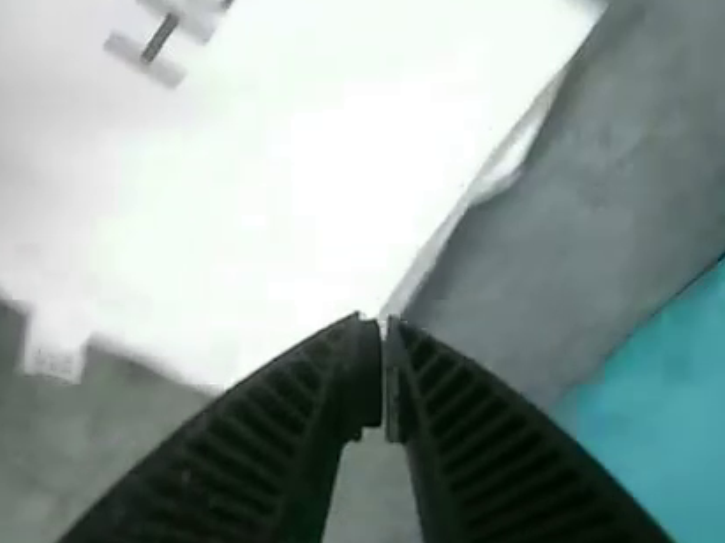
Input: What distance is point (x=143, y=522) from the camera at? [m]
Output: 0.091 metres
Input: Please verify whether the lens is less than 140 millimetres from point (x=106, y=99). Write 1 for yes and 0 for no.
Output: 0
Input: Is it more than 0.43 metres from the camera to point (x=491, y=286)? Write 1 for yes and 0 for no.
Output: 0
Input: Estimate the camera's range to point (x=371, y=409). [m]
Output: 0.133 metres
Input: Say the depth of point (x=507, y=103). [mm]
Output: 203 millimetres
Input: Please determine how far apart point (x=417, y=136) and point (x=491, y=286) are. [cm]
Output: 4.9 centimetres
